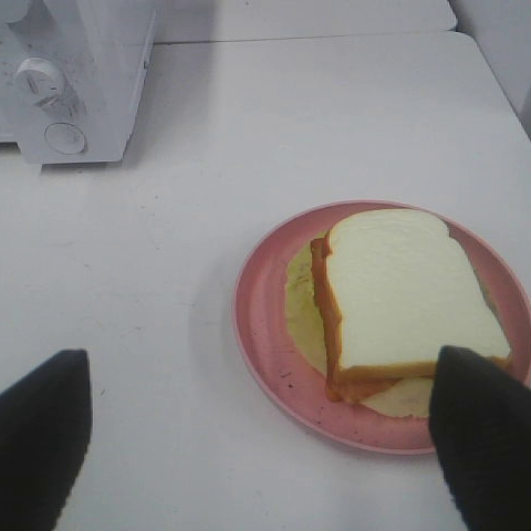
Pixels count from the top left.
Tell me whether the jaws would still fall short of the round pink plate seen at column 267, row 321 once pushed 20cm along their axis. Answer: Yes.
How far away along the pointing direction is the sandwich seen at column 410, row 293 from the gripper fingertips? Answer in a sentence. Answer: The remaining forward travel before the fingers are even with the sandwich seen at column 410, row 293 is 9.1in.
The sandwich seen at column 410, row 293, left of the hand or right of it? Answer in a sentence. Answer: The sandwich seen at column 410, row 293 is positioned to the gripper's right.
